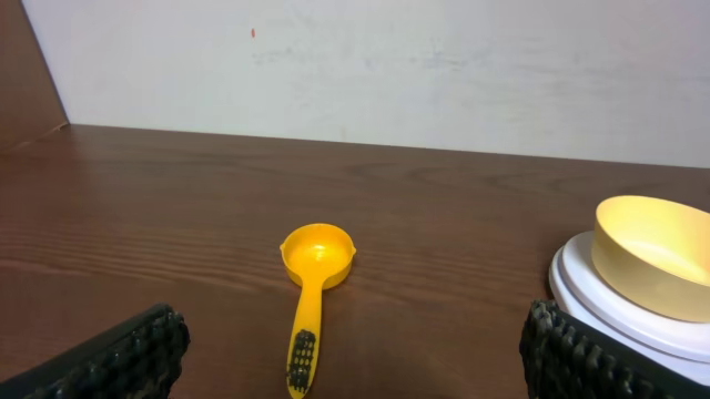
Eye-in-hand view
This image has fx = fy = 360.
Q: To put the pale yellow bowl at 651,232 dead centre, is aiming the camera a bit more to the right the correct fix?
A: yes
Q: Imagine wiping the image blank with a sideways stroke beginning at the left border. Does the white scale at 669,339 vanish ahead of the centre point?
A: no
